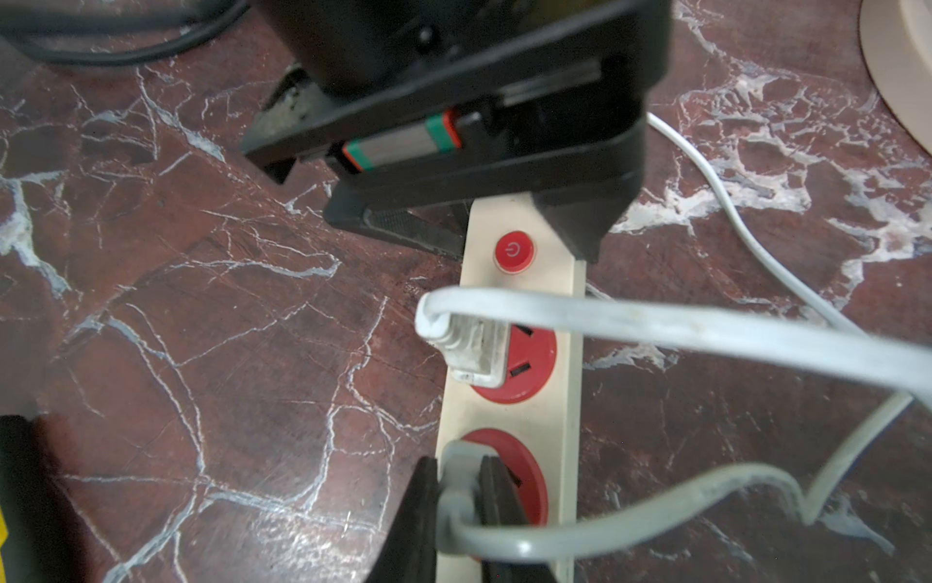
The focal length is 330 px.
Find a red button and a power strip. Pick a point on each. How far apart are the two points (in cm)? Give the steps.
Red button: pixel (514, 251), depth ≈ 12.8 cm
Power strip: pixel (568, 403), depth ≈ 11.0 cm
Offset in the image plane ≈ 5.2 cm
Depth offset = 12.8 − 11.0 = 1.8 cm
Total distance = √(offset in the image plane² + depth offset²) = √(5.2² + 1.8²) = 5.5 cm
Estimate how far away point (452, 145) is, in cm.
6.6
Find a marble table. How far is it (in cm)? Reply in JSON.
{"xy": [202, 327], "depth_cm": 16.5}
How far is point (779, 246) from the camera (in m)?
0.161
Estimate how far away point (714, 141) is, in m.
0.179
